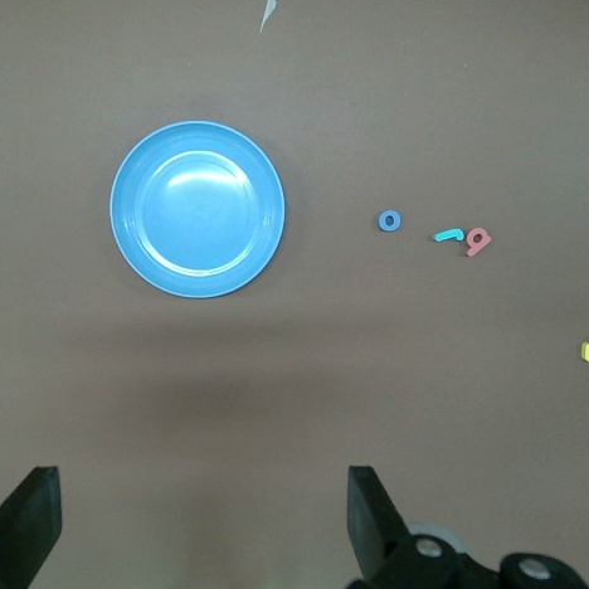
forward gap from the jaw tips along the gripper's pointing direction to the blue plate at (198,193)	41.7 centimetres
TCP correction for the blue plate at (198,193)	3.5 centimetres to the left, 14.2 centimetres up
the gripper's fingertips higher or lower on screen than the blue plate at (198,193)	lower
